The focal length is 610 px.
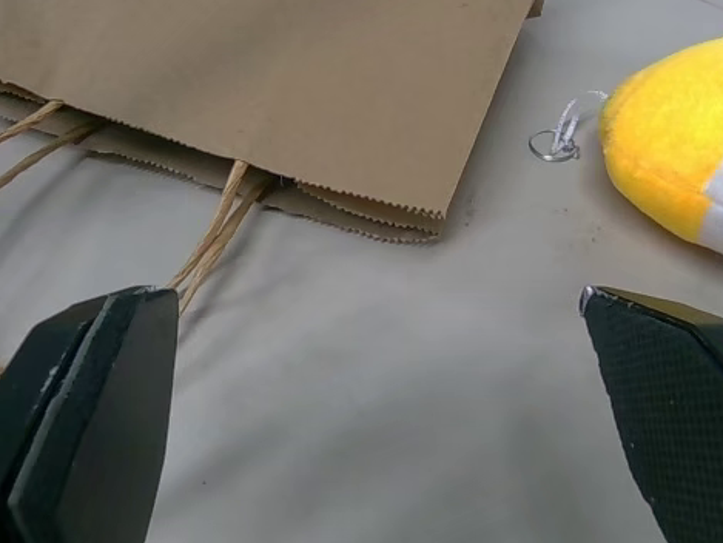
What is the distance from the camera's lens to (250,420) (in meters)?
0.153

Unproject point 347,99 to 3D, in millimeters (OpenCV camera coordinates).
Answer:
(-4, -51, 178)

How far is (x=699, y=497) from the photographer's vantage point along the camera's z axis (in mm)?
76

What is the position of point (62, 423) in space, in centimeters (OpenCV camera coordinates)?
(-3.0, 1.5, 5.9)

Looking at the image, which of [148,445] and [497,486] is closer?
[148,445]

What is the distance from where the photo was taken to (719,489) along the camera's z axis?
73mm

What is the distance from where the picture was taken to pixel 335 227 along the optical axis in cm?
18.9

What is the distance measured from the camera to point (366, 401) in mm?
157

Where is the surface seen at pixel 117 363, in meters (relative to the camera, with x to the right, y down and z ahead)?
(-0.028, 0.011, 0.068)

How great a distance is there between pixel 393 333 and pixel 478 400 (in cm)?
2.8

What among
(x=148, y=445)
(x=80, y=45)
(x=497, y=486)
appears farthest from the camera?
(x=80, y=45)

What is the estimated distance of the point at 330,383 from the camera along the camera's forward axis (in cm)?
16.0

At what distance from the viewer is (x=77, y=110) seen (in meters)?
0.203

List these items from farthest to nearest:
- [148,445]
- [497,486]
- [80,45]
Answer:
[80,45]
[497,486]
[148,445]

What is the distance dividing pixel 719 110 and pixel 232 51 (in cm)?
14.2

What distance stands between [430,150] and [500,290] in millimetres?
45

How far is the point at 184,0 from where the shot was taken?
0.195 meters

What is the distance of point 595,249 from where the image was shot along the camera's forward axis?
7.43 inches

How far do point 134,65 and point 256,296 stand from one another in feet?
0.285

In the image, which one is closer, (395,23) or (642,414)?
(642,414)

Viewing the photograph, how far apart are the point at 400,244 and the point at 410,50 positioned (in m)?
0.058

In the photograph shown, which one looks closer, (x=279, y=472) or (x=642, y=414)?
(x=642, y=414)

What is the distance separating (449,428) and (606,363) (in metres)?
0.060
